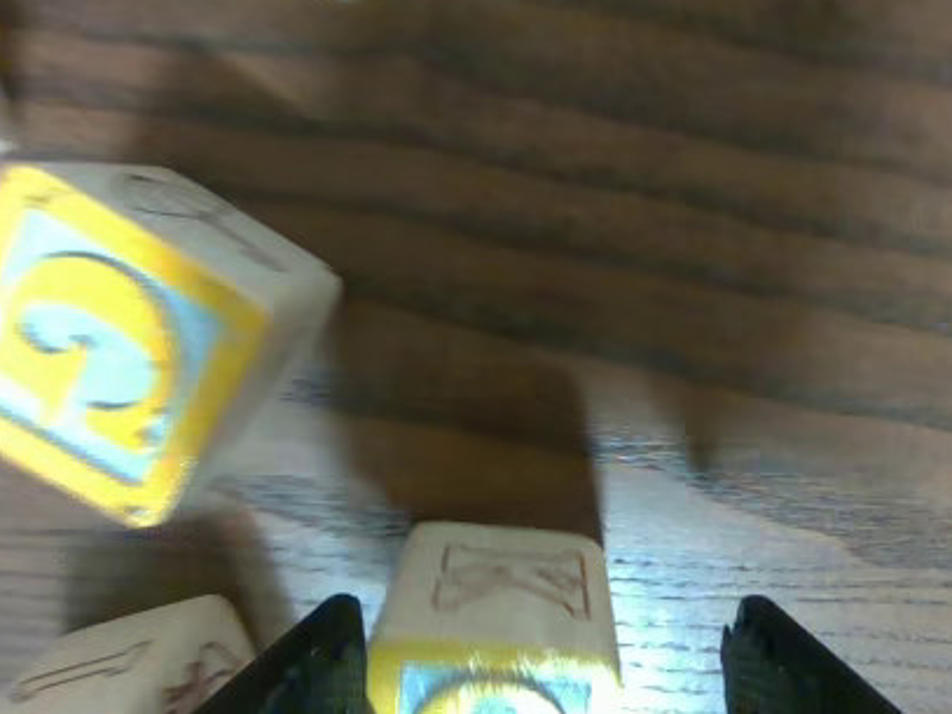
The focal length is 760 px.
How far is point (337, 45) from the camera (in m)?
0.101
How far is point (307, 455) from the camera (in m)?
0.114
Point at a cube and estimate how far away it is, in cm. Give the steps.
Location: (492, 647)
Endpoints: (370, 654), (617, 667)
Apparent size = √((617 − 370)² + (667 − 654)²) = 247 px
Physical size ≈ 2.9 cm
Distance from the camera = focal length × physical size ÷ apparent size = 760 × 2.9 ÷ 247 = 8.9 cm
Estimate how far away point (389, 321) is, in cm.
10.9
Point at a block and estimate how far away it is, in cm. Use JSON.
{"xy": [127, 321], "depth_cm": 7.8}
